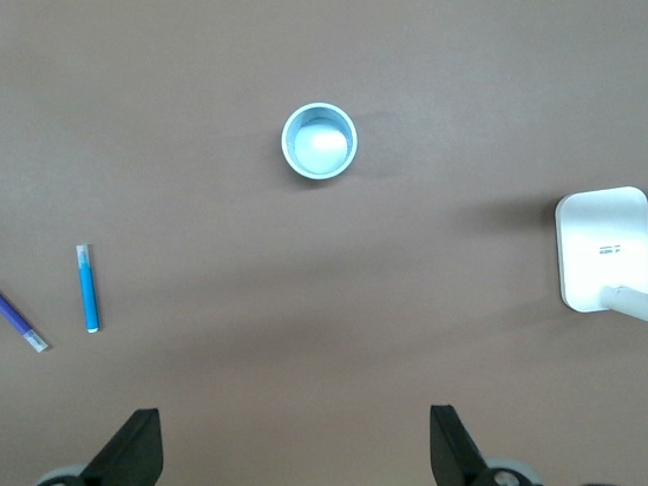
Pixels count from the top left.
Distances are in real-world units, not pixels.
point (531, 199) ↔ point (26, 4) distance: 75.5 centimeters
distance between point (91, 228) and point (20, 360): 24.2 centimeters
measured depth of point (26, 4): 63.5 centimeters
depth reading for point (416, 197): 64.4 centimeters
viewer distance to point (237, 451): 70.3 centimeters
